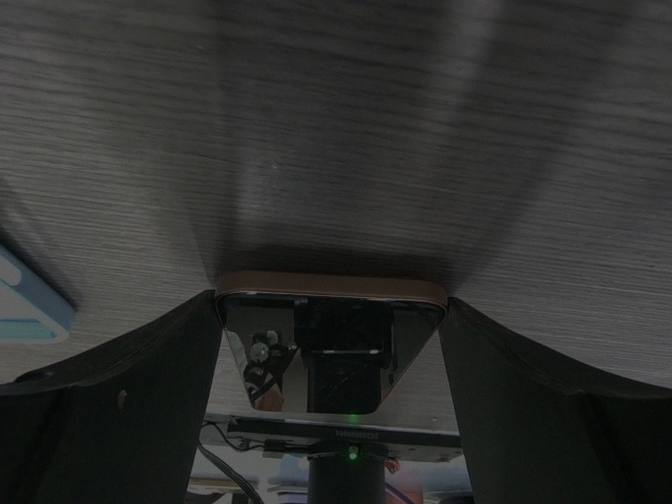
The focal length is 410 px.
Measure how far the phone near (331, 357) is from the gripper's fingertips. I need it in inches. 0.8 inches
